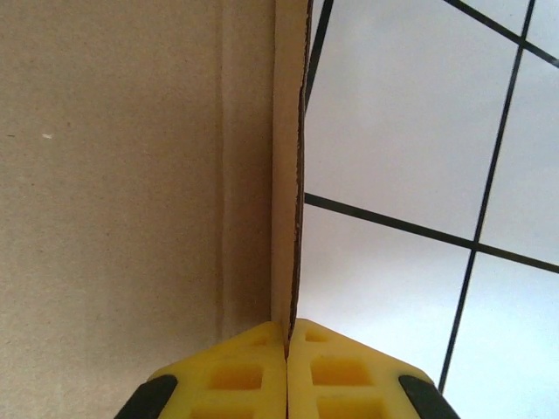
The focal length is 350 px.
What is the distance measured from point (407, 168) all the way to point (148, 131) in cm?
10.3

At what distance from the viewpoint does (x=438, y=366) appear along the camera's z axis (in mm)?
158

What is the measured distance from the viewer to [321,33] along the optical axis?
12.8cm

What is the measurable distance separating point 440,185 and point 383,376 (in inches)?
4.40

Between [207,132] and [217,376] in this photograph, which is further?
[207,132]

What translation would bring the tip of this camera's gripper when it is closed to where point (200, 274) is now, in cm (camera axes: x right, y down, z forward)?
(-2.9, -1.3, 2.6)

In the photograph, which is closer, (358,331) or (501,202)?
(358,331)

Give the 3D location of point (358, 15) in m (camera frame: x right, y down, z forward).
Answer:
(0.031, -0.077, 0.133)

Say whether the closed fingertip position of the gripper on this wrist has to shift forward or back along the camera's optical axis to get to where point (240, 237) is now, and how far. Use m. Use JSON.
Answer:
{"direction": "forward", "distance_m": 0.030}

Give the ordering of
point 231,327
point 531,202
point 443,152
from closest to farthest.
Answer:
point 231,327, point 443,152, point 531,202

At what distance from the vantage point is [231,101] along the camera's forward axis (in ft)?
0.39

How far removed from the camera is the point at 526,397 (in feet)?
0.59

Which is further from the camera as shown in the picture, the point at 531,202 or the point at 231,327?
the point at 531,202

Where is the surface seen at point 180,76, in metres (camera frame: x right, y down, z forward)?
(-0.032, -0.045, 0.113)

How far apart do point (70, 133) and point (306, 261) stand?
0.09m

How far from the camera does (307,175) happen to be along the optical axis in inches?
5.13

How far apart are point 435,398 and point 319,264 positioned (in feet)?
0.26

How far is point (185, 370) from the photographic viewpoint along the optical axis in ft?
0.21

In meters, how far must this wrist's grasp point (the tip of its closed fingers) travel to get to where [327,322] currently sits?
0.05

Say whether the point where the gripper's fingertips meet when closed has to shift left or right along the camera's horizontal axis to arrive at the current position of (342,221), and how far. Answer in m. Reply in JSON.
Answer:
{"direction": "right", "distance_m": 0.023}

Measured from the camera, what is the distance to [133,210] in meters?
0.11

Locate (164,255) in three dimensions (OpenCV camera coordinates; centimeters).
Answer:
(-3.8, 1.4, 11.5)

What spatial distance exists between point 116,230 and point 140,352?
1.64 inches

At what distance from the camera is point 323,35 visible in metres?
0.13

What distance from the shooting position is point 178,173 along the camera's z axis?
0.12 m

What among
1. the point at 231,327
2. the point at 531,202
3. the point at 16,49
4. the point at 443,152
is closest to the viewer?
the point at 16,49

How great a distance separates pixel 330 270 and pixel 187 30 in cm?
10.0
